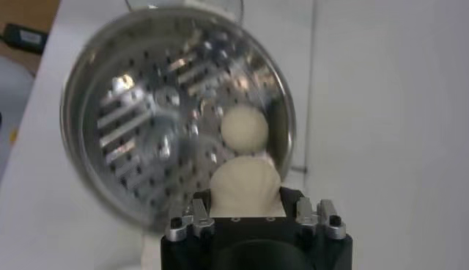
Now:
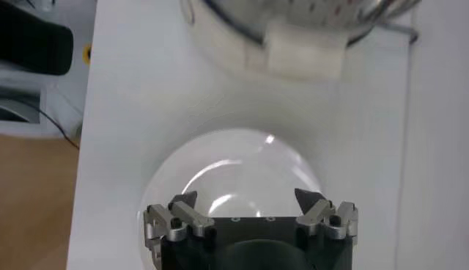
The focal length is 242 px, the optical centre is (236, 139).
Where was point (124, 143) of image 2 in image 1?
out of view
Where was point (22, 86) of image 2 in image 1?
out of view
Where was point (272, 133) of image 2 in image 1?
hidden
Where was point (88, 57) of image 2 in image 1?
[16, 137]
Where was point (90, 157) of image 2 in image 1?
out of view
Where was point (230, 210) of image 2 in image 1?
out of view
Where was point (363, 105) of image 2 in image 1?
hidden
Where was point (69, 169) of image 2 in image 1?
out of view
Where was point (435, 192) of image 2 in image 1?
out of view
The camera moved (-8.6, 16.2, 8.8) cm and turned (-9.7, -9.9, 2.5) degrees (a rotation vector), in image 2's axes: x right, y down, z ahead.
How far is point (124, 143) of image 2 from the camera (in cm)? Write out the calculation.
Match in image 1: out of view, so can't triangulate
Estimated depth ≈ 38.1 cm
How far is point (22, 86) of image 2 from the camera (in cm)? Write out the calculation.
Match in image 1: out of view, so can't triangulate
Estimated depth ≈ 81.2 cm
